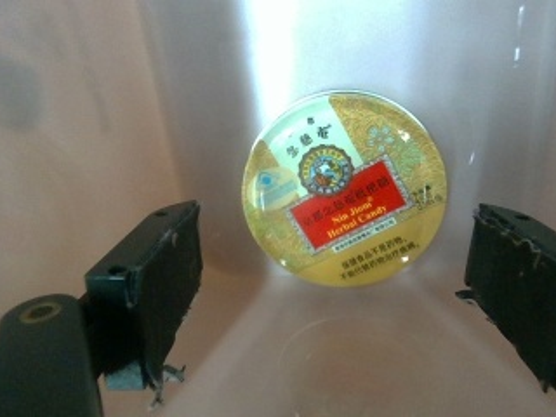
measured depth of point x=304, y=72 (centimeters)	14
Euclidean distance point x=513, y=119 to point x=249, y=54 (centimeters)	10
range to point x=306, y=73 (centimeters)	14
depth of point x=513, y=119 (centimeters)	13
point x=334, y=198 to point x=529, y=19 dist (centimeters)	9
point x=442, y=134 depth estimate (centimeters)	14
